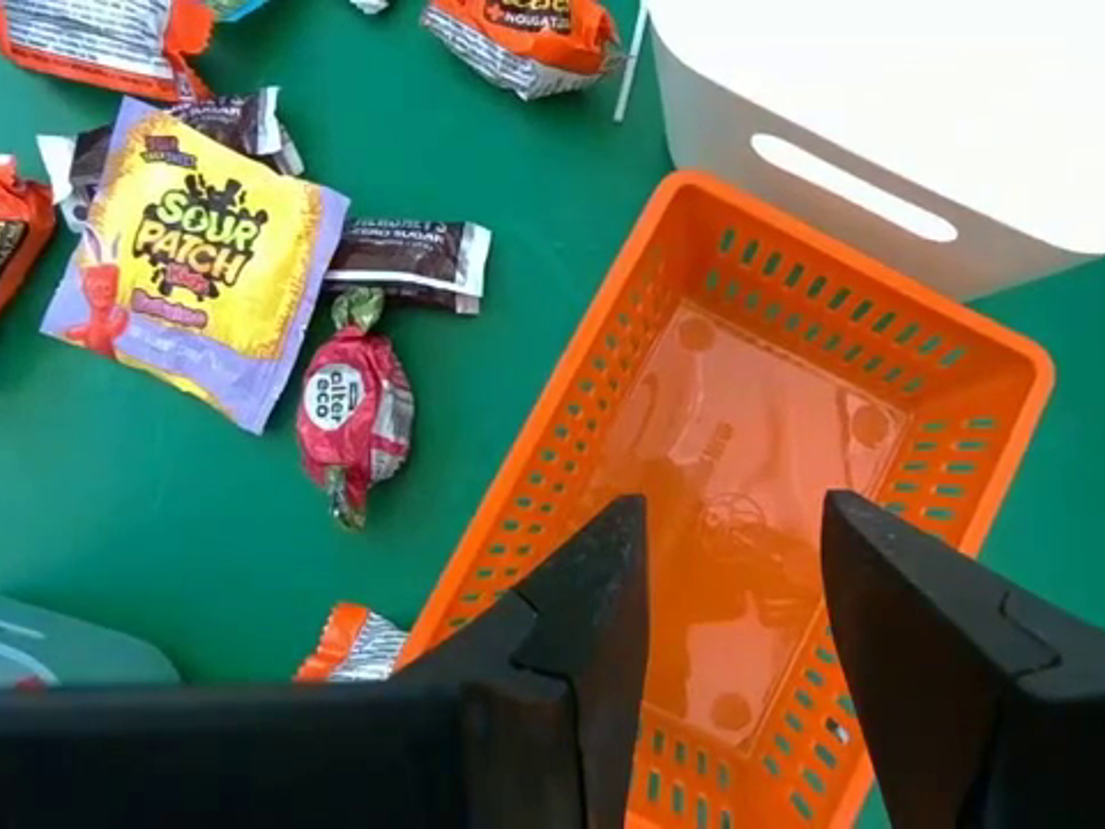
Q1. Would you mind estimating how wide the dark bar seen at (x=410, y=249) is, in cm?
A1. 2.5 cm.

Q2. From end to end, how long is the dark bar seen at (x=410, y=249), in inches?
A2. 1.8 in.

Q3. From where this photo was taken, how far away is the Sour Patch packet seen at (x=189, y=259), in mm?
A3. 228 mm.

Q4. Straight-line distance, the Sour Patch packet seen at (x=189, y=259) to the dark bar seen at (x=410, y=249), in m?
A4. 0.066 m.

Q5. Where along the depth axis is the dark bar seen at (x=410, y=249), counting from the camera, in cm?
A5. 23.6 cm.

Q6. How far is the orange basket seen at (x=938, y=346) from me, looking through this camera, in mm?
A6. 206 mm.

